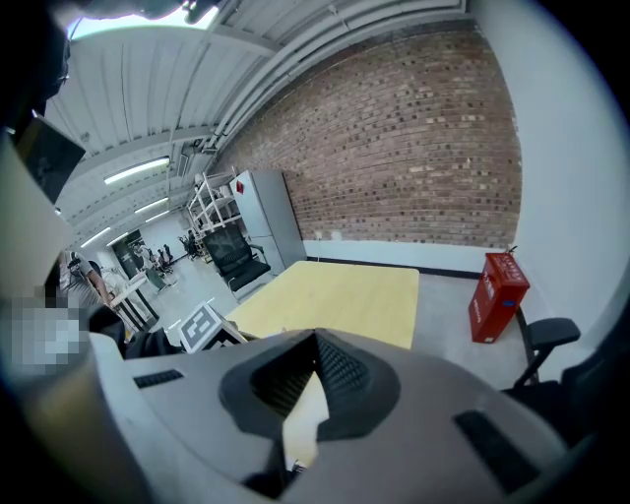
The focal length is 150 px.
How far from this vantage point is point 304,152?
1.550m

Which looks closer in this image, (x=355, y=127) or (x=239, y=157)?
(x=355, y=127)

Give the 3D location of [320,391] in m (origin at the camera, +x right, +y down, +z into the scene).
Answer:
(0.007, 0.296, 0.253)

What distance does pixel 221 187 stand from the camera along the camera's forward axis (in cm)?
227.7

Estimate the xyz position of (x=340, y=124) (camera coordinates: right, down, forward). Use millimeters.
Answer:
(229, -1282, 1194)

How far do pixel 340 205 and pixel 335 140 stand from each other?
70.8cm

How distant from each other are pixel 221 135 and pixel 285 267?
2368 millimetres

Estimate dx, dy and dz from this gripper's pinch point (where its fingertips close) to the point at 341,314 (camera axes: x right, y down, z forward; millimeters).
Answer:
(77, 124, 308)

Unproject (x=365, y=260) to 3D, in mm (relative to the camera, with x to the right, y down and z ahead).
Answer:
(613, 81, 1822)

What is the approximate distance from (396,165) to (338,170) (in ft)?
1.960

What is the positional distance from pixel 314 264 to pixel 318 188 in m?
1.279

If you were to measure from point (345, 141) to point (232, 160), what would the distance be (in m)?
2.212

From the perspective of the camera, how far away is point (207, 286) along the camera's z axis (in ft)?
8.004

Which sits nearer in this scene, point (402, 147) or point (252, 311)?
point (252, 311)

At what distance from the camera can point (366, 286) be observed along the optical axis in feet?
1.614

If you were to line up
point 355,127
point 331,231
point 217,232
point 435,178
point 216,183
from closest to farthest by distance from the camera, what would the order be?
point 435,178
point 355,127
point 217,232
point 331,231
point 216,183

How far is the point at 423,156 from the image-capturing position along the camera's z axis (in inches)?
38.31

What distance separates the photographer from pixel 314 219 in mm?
1964

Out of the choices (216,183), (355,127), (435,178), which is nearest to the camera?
(435,178)

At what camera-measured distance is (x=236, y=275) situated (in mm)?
1480

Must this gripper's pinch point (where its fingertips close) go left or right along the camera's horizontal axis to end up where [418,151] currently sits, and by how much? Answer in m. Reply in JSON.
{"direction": "right", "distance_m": 0.876}

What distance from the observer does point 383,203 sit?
138.9 cm

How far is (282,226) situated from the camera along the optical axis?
6.190 feet

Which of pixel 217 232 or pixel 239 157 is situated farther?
pixel 239 157

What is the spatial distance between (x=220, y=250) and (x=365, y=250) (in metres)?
1.711

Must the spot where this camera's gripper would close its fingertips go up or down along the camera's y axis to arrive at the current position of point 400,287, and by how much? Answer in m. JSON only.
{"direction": "down", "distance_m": 0.057}

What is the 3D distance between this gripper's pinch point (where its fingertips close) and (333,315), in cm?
34.3
